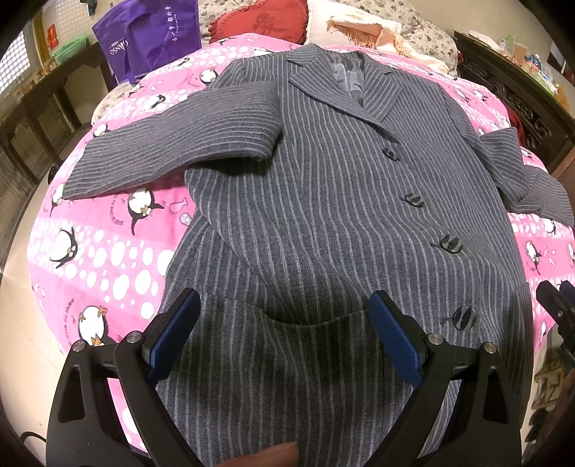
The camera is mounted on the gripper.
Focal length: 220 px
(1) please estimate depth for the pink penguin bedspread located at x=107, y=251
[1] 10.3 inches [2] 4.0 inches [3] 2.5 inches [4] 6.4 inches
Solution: [4] 6.4 inches
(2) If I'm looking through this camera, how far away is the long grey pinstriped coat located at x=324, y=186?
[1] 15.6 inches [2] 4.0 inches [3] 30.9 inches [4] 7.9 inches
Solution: [4] 7.9 inches
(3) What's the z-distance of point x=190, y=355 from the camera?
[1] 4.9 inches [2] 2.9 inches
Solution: [1] 4.9 inches
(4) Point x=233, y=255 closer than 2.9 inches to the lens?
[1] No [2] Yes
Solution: [1] No
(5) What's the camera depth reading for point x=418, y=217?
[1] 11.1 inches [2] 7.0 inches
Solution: [2] 7.0 inches
